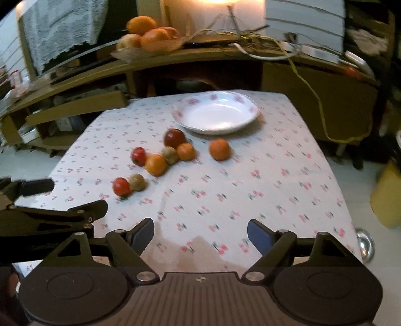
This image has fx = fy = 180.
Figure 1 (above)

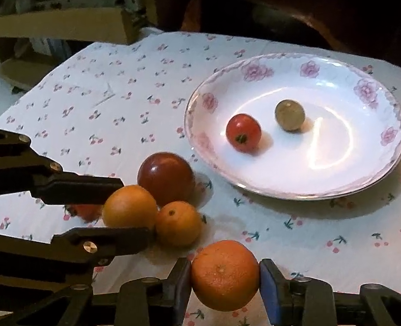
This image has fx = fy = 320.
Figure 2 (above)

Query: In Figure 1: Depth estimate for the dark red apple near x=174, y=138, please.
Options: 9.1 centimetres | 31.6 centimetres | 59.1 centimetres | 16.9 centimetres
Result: 31.6 centimetres
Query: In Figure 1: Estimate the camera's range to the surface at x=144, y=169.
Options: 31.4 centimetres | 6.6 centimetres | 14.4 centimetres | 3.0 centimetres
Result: 31.4 centimetres
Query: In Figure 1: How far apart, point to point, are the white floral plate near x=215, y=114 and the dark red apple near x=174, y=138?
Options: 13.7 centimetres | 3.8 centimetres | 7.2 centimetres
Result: 13.7 centimetres
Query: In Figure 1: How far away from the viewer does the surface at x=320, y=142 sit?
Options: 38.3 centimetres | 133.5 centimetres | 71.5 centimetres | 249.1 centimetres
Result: 71.5 centimetres
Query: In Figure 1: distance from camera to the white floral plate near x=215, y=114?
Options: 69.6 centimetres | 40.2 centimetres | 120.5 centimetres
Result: 40.2 centimetres
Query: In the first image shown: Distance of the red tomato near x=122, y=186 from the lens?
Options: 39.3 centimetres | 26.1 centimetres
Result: 26.1 centimetres
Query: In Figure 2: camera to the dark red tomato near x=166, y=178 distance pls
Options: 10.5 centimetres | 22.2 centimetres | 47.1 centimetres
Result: 22.2 centimetres
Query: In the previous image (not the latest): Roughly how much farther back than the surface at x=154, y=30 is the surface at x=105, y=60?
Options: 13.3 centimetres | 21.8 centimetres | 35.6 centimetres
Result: 21.8 centimetres
